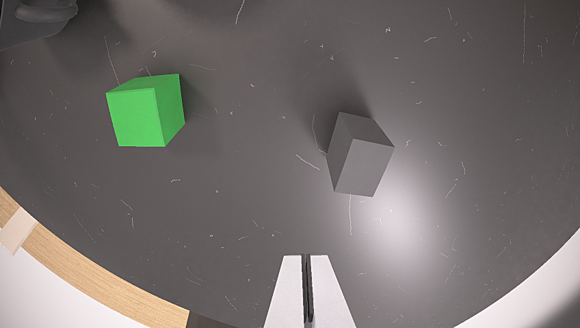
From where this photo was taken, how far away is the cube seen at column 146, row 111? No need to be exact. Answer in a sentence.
The estimated depth of the cube seen at column 146, row 111 from the camera is 0.14 m.
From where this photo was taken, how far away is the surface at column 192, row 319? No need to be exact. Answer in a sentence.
The estimated depth of the surface at column 192, row 319 from the camera is 1.30 m.
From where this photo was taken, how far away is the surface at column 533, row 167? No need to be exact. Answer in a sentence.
The estimated depth of the surface at column 533, row 167 from the camera is 0.21 m.
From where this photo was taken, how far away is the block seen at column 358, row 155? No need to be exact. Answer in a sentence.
The estimated depth of the block seen at column 358, row 155 from the camera is 0.15 m.
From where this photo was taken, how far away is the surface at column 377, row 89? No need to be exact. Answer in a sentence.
The estimated depth of the surface at column 377, row 89 from the camera is 0.17 m.
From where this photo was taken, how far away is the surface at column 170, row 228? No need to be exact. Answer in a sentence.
The estimated depth of the surface at column 170, row 228 from the camera is 0.26 m.
